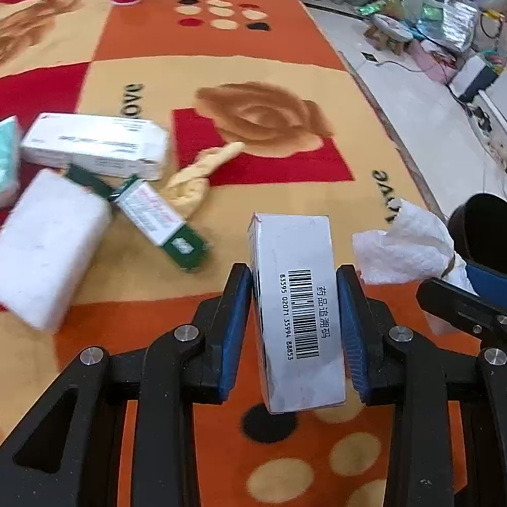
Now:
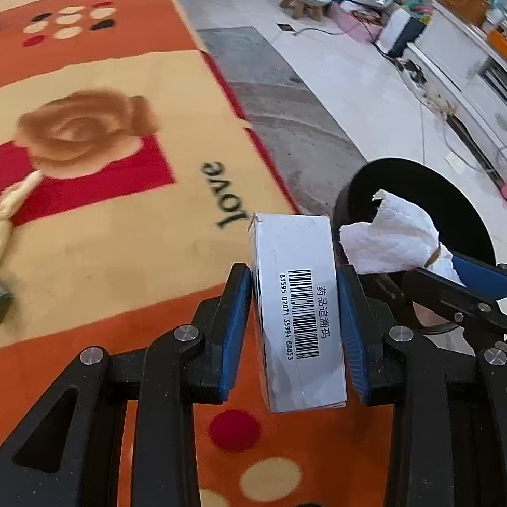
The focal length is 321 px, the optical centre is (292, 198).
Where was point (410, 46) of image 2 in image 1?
[481, 93]
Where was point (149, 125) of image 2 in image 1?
[325, 128]
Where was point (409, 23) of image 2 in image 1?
[483, 71]
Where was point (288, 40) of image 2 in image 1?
[370, 69]
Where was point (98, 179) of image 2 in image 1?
[288, 163]
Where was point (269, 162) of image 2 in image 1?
[414, 179]
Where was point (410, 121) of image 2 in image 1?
[473, 165]
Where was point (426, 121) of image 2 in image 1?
[488, 168]
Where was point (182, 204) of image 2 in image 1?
[361, 198]
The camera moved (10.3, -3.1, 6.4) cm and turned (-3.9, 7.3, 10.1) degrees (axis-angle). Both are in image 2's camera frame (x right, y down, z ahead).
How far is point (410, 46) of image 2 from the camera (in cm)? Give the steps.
In image 1: (481, 93)
Lens distortion: too large to triangulate
Estimated depth ~ 158.5 cm
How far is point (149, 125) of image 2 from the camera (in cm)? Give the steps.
In image 1: (325, 128)
Lens distortion: too large to triangulate
Estimated depth ~ 25.5 cm
